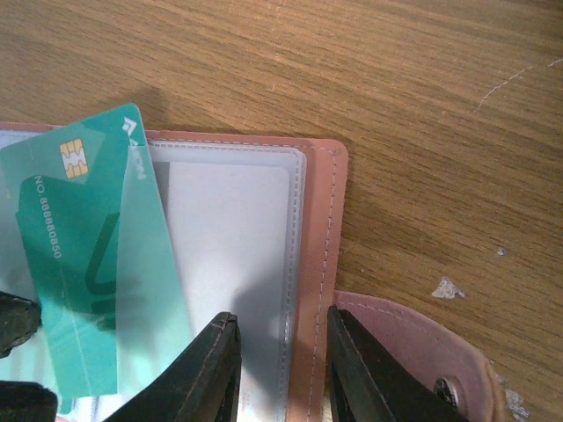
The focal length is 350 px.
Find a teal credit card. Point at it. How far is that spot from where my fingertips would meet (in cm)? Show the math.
Where the fingertips would meet: at (284, 330), depth: about 9.6 cm
Teal credit card: at (83, 192), depth: about 10.6 cm
Forward = object depth - fingertip depth = 10.6 - 9.6 = 1.0 cm
Right of the fingertips: about -6.2 cm
Down from the fingertips: about -3.9 cm
Distance = sqrt(forward^2 + right^2 + down^2) = sqrt(1.0^2 + (-6.2)^2 + (-3.9)^2) = 7.4 cm
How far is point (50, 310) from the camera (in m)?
0.112
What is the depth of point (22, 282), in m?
0.117
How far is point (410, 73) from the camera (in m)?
0.091
